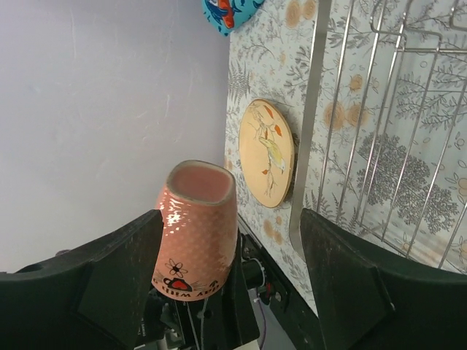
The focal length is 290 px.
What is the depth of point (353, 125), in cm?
36.4
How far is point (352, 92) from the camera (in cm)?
35.8
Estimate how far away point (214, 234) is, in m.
0.18
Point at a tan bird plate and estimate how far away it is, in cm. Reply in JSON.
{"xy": [265, 140], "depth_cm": 55.6}
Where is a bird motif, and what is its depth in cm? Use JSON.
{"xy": [274, 153], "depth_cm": 53.2}
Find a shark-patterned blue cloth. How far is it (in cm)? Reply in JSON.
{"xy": [226, 14], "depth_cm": 54.7}
